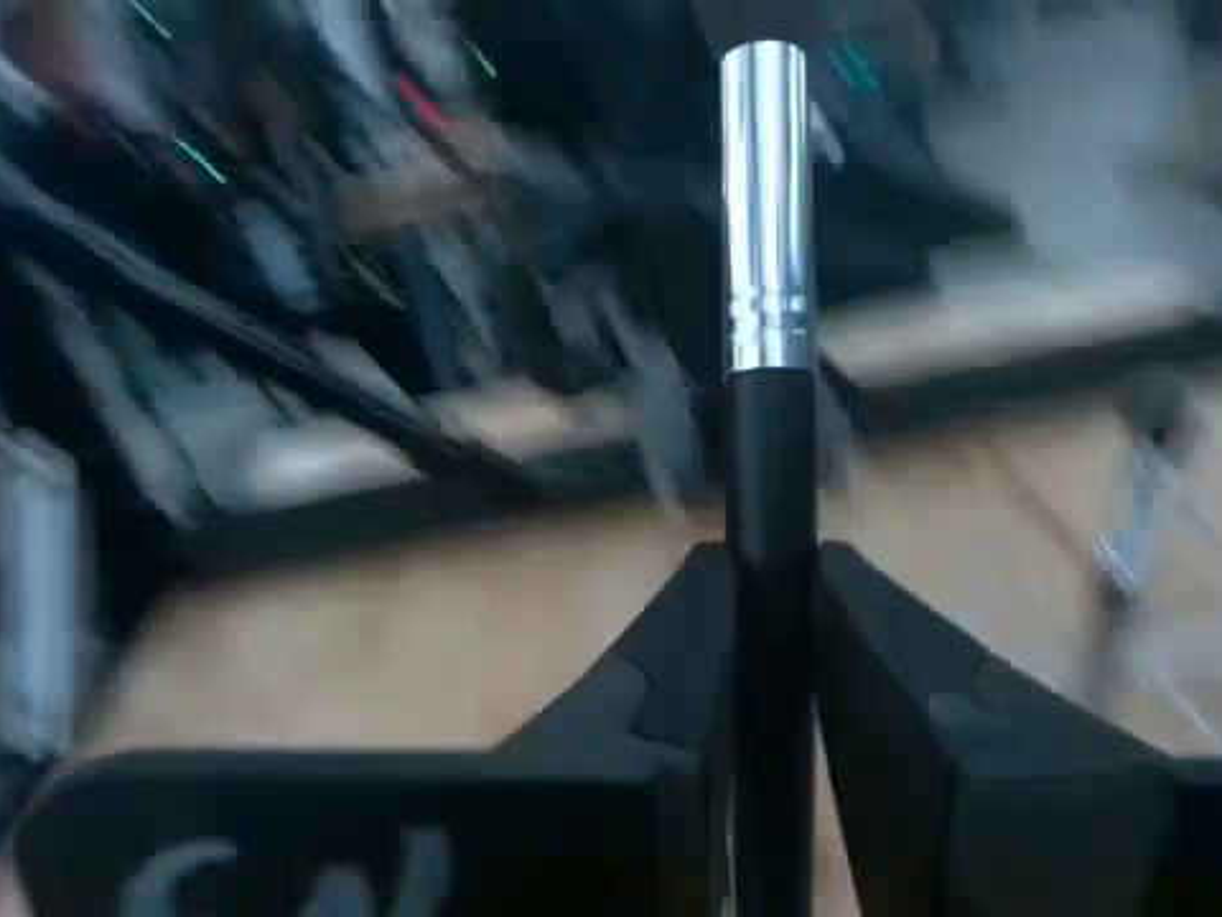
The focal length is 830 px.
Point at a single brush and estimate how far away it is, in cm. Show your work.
Position in the image: (762, 306)
Endpoints: (728, 479), (815, 478)
Size in the image = √((815 − 728)² + (479 − 478)²) = 87 px
True size ≈ 1.0 cm
Depth = focal length × true size / size in the image = 830 × 1.0 / 87 = 9.5 cm
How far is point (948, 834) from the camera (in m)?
0.061
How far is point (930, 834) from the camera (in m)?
0.064
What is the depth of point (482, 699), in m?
0.369
